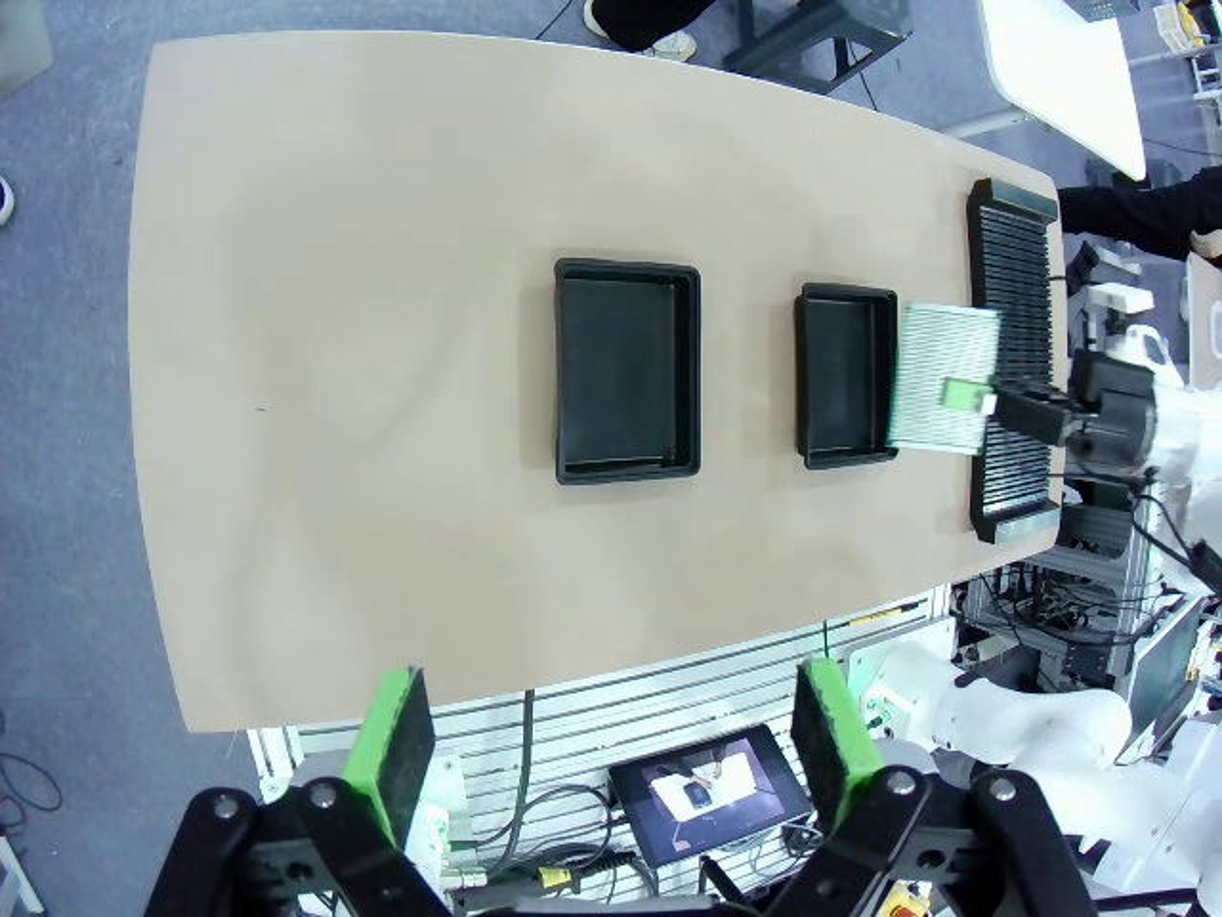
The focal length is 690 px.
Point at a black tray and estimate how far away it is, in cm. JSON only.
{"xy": [625, 316], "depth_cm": 60.8}
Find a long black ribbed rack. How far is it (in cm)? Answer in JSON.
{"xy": [1007, 218], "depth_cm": 78.2}
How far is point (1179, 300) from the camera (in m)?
2.943
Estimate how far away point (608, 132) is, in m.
0.577
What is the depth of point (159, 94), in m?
0.414
